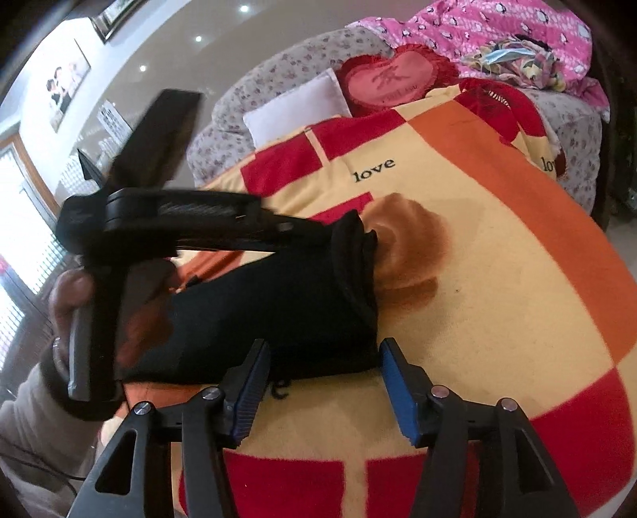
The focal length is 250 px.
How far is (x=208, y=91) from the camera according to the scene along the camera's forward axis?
0.763 m

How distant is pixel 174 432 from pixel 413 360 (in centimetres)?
10.2

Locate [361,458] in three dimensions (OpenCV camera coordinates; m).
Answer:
(0.018, 0.076, 0.084)

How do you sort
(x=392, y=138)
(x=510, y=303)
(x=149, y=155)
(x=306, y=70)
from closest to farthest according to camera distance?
1. (x=510, y=303)
2. (x=149, y=155)
3. (x=392, y=138)
4. (x=306, y=70)

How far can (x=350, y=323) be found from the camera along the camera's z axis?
0.114 metres

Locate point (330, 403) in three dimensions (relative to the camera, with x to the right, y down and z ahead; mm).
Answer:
(5, 59, 109)

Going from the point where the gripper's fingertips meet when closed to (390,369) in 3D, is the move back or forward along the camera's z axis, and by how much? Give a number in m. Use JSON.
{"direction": "back", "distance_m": 0.035}

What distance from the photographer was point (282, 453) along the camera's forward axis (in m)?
0.100

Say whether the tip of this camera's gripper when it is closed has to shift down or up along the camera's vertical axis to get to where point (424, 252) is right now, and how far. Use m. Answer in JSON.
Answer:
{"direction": "up", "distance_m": 0.053}

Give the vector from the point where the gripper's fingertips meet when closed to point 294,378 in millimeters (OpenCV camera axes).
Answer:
(-14, 17, -3)

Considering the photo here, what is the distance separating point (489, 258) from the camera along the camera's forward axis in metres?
0.110

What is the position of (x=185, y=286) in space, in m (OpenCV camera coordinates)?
(-0.177, 0.008, 0.290)

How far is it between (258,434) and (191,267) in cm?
28.8

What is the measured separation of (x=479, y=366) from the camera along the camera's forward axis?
0.273 ft

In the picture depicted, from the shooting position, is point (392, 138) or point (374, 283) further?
point (392, 138)

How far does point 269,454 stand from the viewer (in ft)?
0.337

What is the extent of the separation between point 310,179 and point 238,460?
11.64 inches

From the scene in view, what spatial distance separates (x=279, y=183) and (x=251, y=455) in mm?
301

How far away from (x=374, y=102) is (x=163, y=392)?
2.758 ft

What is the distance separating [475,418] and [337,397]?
2.60 inches

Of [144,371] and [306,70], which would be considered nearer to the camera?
[144,371]

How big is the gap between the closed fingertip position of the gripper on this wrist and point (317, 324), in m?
0.015

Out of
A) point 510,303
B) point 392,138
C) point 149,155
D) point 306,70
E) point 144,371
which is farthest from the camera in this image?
point 306,70

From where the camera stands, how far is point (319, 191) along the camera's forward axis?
0.902 ft

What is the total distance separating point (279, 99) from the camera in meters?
0.693

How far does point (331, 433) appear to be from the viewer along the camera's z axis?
0.098 meters

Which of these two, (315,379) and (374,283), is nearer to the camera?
(315,379)
